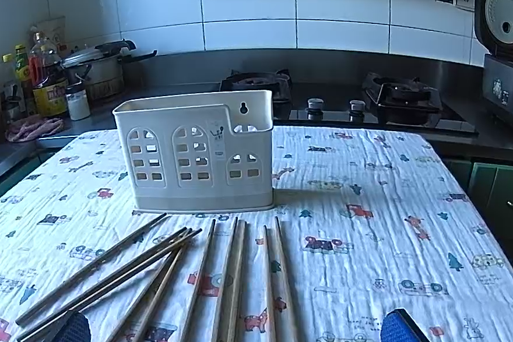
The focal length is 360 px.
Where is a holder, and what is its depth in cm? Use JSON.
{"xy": [199, 155], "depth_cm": 43.1}
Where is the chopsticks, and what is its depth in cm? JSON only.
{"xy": [234, 309], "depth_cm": 31.8}
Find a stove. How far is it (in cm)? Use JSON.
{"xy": [354, 106], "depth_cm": 83.7}
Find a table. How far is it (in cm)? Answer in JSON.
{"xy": [467, 283], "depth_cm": 32.0}
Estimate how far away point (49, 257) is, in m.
0.410
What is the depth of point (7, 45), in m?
0.999
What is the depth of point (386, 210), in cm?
44.8
